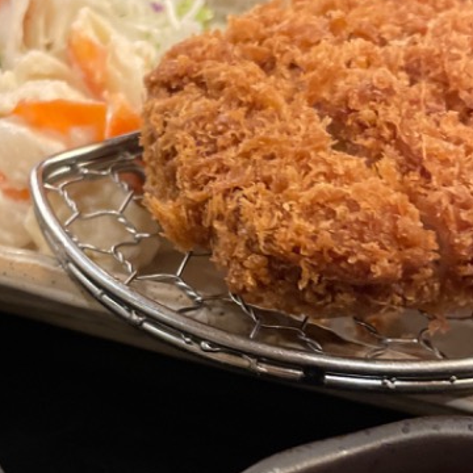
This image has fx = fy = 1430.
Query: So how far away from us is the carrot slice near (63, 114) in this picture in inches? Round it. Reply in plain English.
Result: Depth: 13 in.
